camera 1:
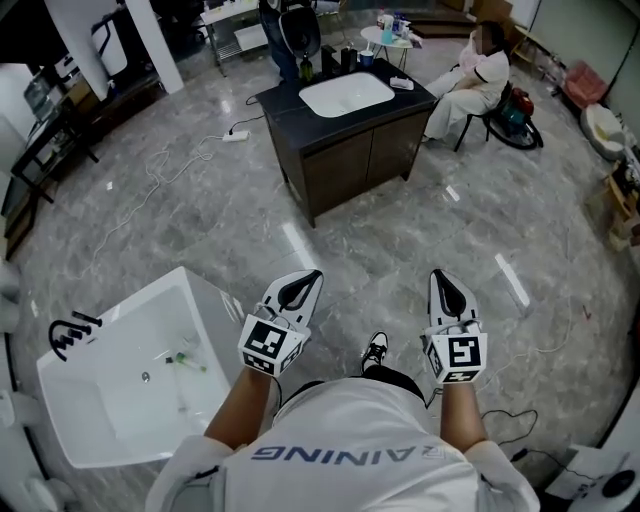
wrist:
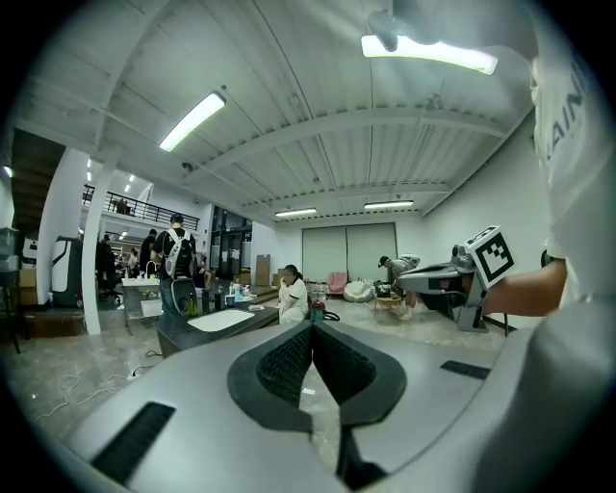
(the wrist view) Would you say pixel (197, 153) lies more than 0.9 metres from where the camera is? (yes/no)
yes

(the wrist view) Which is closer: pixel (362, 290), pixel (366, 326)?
pixel (366, 326)

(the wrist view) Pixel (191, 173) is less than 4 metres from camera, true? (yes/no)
yes

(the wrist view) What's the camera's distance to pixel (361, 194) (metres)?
3.07 metres

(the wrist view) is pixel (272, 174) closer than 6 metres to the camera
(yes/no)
yes

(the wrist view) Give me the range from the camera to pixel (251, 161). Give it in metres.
2.21 metres

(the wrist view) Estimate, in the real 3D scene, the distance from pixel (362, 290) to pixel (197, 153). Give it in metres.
5.21 metres

